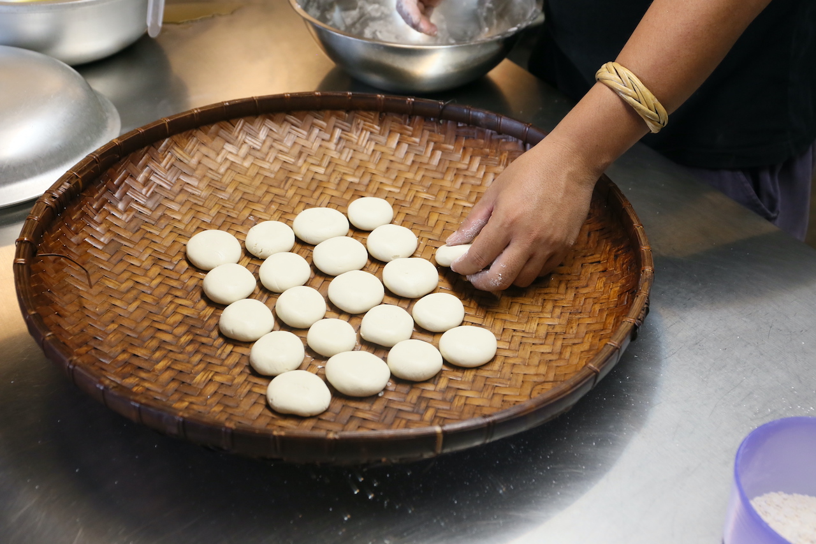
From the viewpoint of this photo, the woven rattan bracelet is 71.8 centimetres away.
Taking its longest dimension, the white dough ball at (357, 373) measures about 5.1 centimetres.
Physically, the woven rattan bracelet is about 6.9 centimetres in length.
